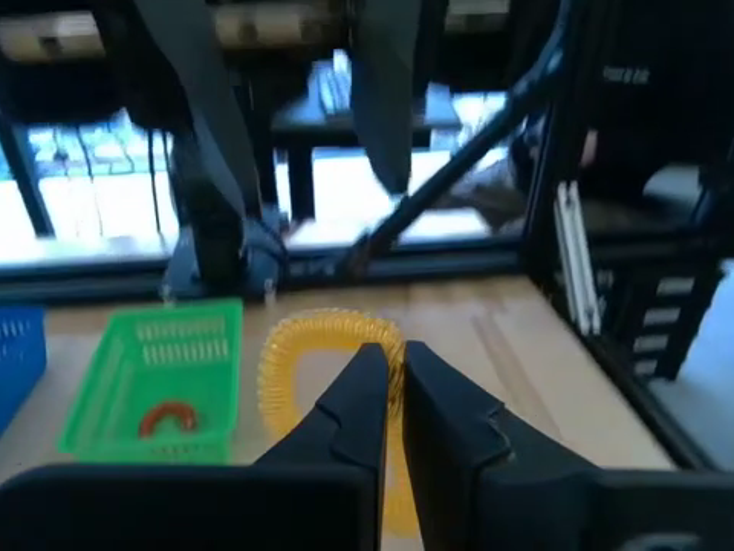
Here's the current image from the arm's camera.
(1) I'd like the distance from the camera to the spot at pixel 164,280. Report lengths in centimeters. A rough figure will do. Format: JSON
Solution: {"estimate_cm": 52}
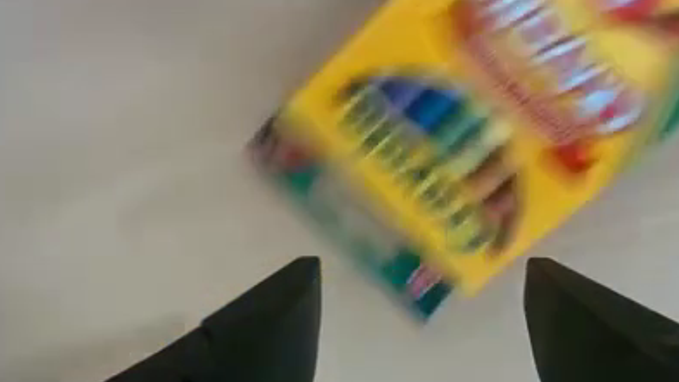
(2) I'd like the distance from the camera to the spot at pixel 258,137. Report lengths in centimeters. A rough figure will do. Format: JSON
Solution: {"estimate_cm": 15}
